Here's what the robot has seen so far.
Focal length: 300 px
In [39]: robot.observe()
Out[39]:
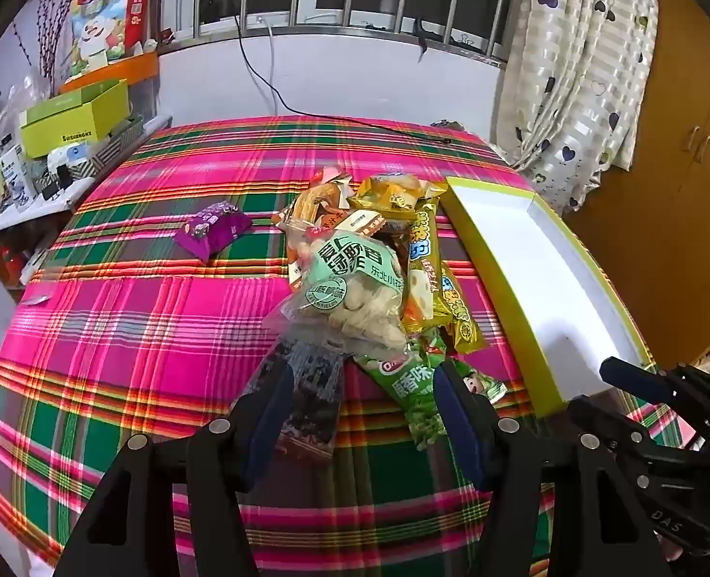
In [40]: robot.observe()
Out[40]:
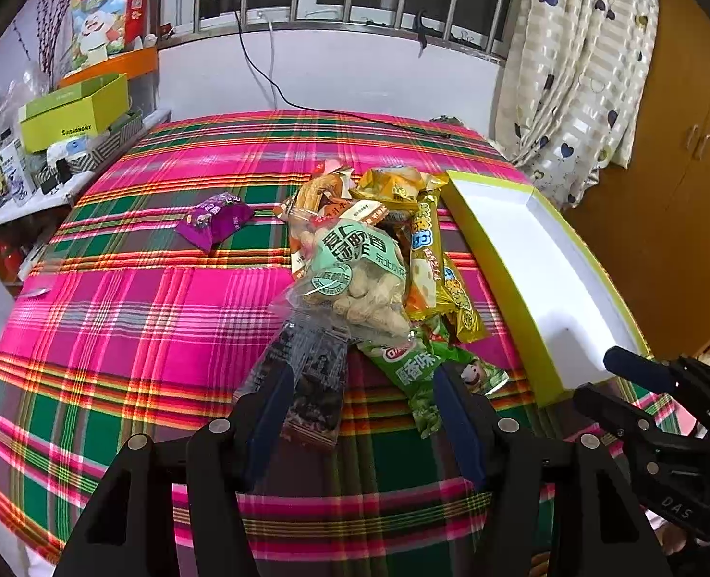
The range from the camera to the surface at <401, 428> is 16.5 centimeters.
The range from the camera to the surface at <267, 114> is 52.6 centimeters.
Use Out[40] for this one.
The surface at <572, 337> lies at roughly 22.2 centimeters from the camera.
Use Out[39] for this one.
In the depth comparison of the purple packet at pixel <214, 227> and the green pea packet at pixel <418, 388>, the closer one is the green pea packet.
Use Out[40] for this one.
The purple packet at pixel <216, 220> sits 23.4 centimeters from the camera.
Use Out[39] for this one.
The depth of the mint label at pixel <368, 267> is 16.3 centimeters.
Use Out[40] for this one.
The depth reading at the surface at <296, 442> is 15.2 centimeters.
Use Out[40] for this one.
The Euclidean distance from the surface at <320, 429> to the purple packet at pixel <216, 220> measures 19.0 centimeters.
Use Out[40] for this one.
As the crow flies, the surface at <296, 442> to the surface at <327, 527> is 5.4 centimeters.
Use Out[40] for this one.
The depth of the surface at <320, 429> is 15.4 centimeters.
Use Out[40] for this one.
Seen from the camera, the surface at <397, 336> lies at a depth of 17.1 centimeters.
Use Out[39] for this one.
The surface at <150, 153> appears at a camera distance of 40.9 centimeters.
